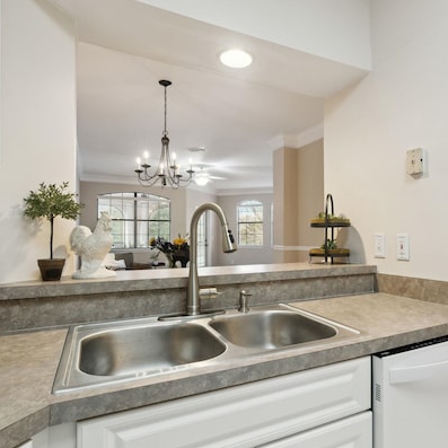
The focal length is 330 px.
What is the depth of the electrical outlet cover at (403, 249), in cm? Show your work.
Edge pixels: (402, 234), (403, 260)
Real size ≈ 13.3 cm
Apparent size = sqrt((403 - 402)^2 + (260 - 234)^2) = 26 px
Depth = focal length * real size / apparent size = 330 * 13.3 / 26 = 168.8 cm
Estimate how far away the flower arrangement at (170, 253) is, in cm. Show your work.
Edge pixels: (149, 246), (189, 246)
Real size ≈ 34.5 cm
Apparent size = 189 - 149 = 40 px
Depth = focal length * real size / apparent size = 330 * 34.5 / 40 = 284.6 cm
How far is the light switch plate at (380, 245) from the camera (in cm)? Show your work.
Edge pixels: (379, 233), (379, 258)
Real size ≈ 13.5 cm
Apparent size = 258 - 233 = 25 px
Depth = focal length * real size / apparent size = 330 * 13.5 / 25 = 178.2 cm
